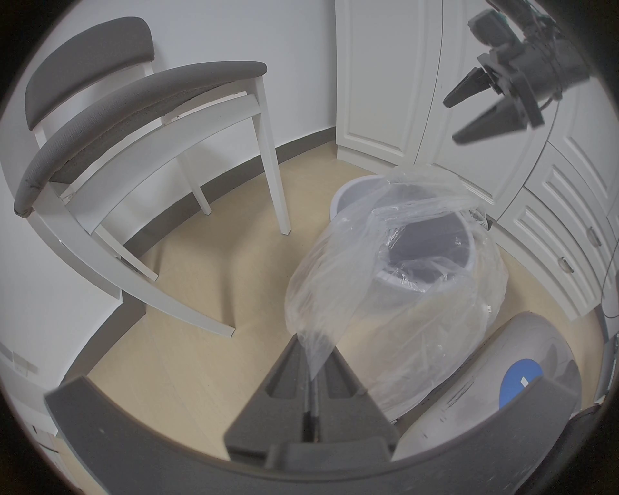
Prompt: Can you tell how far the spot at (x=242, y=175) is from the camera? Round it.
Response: 71 centimetres.

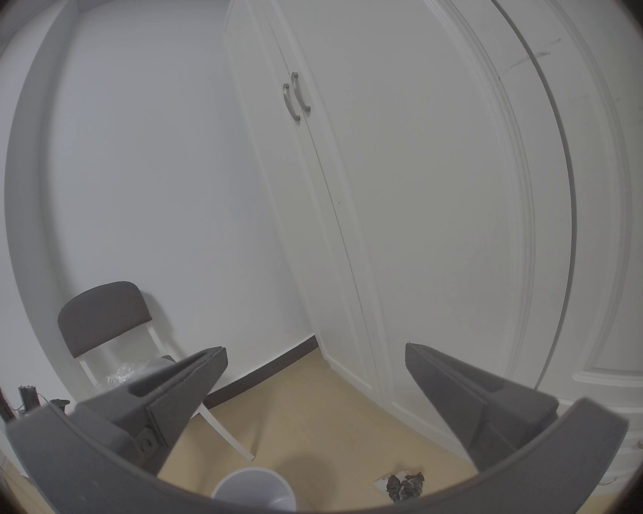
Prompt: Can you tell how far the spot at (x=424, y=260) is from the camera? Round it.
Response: 29 centimetres.

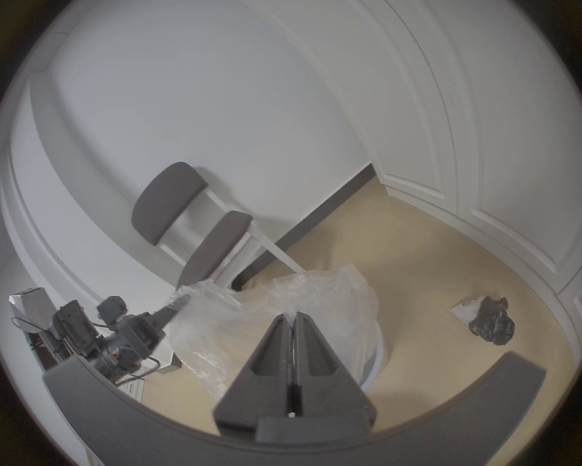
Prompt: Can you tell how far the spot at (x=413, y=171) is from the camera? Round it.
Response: 42 centimetres.

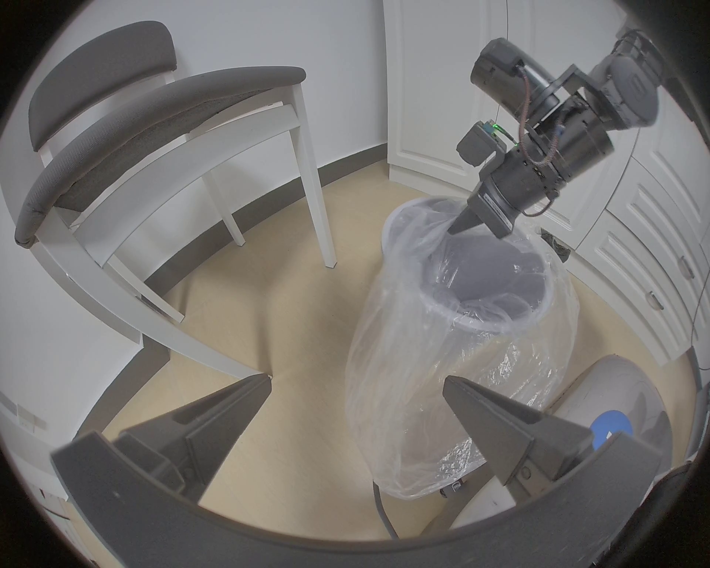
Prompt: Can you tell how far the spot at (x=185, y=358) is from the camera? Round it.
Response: 38 centimetres.

